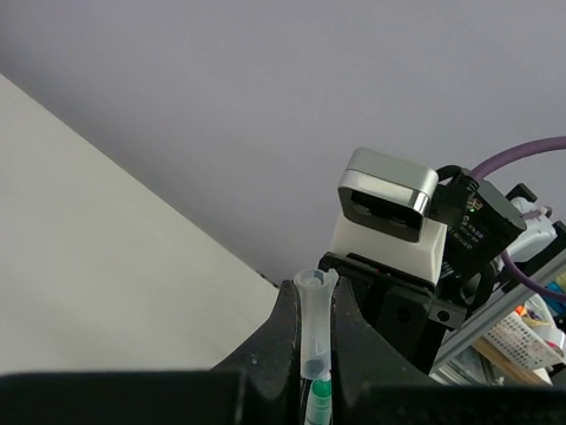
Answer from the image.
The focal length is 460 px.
Estimate the true distance between the surface at (370, 191) and the surface at (387, 12). Roughly is fine.
0.58 metres.
Calculate the distance from the surface at (334, 66) to the surface at (35, 167). Roughly is fine.
0.46 metres.
How do the surface at (370, 191) and the surface at (361, 70) compare, which is closer to the camera?
The surface at (370, 191).
What's the length of the vector from the surface at (268, 353) to the surface at (361, 70)? Roughly is fine.
0.70 metres.
closest to cam between the surface at (532, 236) and the surface at (268, 353)?
The surface at (268, 353).
In this picture, how far from the camera is the surface at (35, 167)? Roughly is fine.
0.68 metres.
Depth reading at the surface at (334, 66)? Roughly is fine.
0.73 metres.
